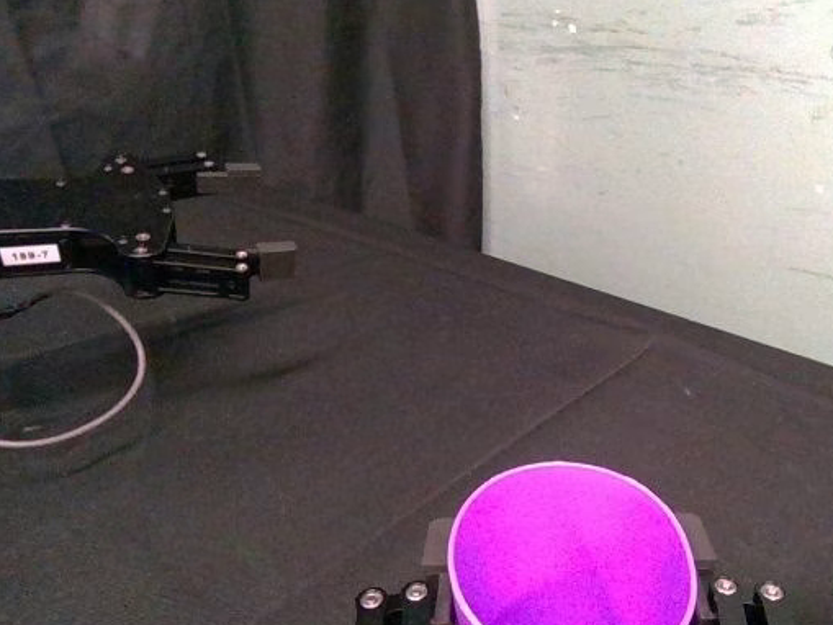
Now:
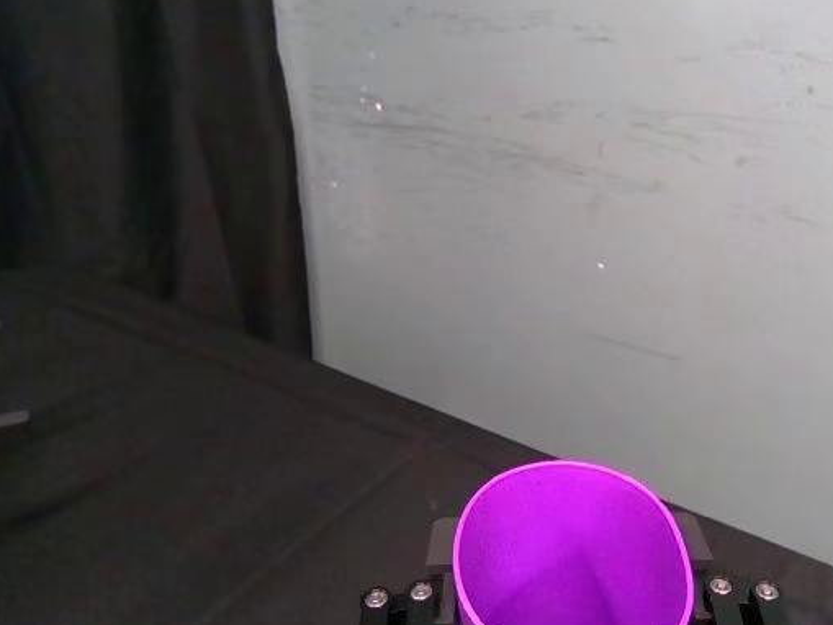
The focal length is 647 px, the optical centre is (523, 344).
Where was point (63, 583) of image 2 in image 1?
[311, 428]
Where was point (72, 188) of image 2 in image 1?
[276, 111]
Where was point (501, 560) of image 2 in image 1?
moved
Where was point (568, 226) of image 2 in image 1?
[783, 145]
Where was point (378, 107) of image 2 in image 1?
[572, 28]
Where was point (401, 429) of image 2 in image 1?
[629, 325]
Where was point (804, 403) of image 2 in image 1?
out of view
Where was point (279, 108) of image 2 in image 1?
[469, 35]
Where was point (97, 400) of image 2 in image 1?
[314, 285]
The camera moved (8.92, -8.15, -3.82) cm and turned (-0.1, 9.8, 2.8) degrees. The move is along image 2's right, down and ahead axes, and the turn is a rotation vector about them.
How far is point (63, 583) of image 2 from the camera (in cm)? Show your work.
Match in image 1: (311, 428)
Lens distortion: small
Corrected for the turn = (311, 428) rotated by (0.1, -9.8, -2.8) degrees = (185, 447)
Shift in y = 447 − 583 = -136 px
Pixels from centre = 447 − 344 = 103 px
Depth = (focal length × move down − pixels from centre × move ahead) ÷ shift = (647 × (-8.15) − 103 × (-3.82)) ÷ (-136) = (-5273.05 − (-393.46)) ÷ (-136) = -4879.59 ÷ (-136) = 35.9 cm
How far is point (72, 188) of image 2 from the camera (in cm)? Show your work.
Match in image 1: (276, 111)
Lens distortion: small
Corrected for the turn = (276, 111) rotated by (0.1, -9.8, -2.8) degrees = (126, 105)
Shift in y = 105 − 188 = -83 px
Pixels from centre = 105 − 344 = -239 px
Depth = (focal length × move down − pixels from centre × move ahead) ÷ shift = (647 × (-8.15) − (-239) × (-3.82)) ÷ (-83) = (-5273.05 − 912.98) ÷ (-83) = -6186.03 ÷ (-83) = 74.5 cm
